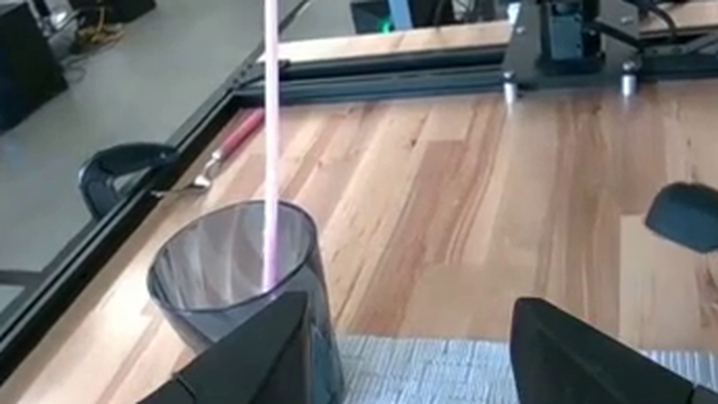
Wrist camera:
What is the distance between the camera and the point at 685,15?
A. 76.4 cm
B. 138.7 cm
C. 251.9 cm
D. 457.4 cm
A.
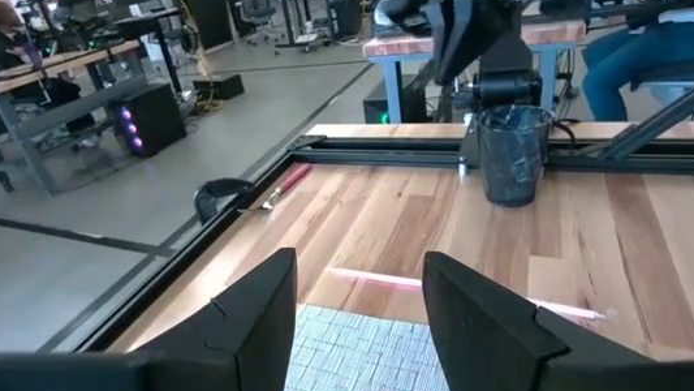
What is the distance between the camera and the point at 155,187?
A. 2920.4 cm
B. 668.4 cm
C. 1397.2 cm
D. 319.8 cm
D.
